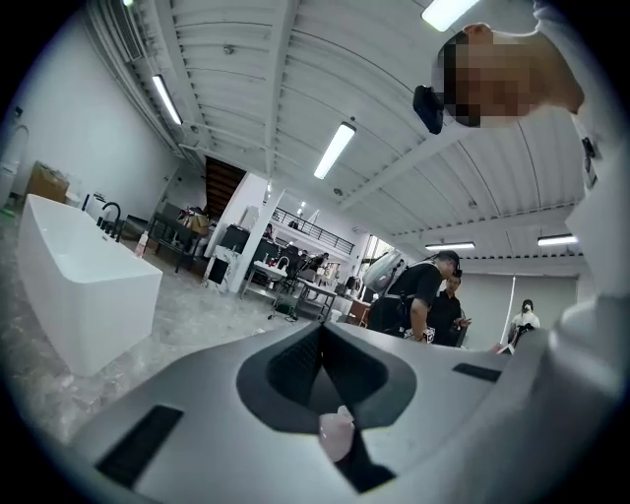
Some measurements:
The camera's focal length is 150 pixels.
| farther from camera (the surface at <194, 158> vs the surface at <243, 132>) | the surface at <194, 158> |
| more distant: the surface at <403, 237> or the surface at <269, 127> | the surface at <403, 237> |
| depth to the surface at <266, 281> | 3.19m |
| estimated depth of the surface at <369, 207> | 3.16m |
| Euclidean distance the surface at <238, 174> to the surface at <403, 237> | 4.50m |
